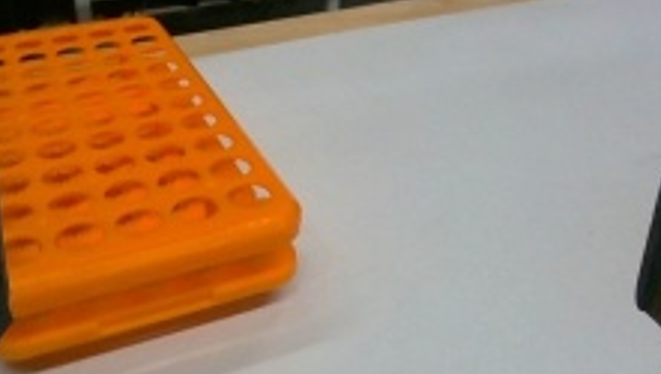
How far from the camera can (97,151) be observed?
0.28 m

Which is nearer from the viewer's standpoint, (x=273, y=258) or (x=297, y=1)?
(x=273, y=258)

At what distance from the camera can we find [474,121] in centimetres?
42.3

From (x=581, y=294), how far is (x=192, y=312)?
16.8 centimetres

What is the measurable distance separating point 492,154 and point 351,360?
182mm

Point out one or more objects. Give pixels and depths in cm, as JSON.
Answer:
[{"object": "orange rack", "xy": [121, 169], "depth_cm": 28.3}]

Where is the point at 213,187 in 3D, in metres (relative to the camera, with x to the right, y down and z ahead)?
(-0.048, 0.000, 0.264)

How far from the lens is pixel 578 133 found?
417mm

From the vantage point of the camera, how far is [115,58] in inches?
14.59

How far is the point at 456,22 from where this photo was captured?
57.1 centimetres

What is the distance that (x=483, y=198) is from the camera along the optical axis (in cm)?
35.2

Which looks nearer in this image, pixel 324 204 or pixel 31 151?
pixel 31 151

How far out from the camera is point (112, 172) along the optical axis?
28.2cm

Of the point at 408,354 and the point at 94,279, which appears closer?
the point at 94,279

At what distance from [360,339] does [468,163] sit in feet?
0.50

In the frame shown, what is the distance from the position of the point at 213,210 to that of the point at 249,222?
0.057 ft

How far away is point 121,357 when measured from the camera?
0.25 m

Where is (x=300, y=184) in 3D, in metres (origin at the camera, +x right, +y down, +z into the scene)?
(-0.017, -0.002, 0.354)
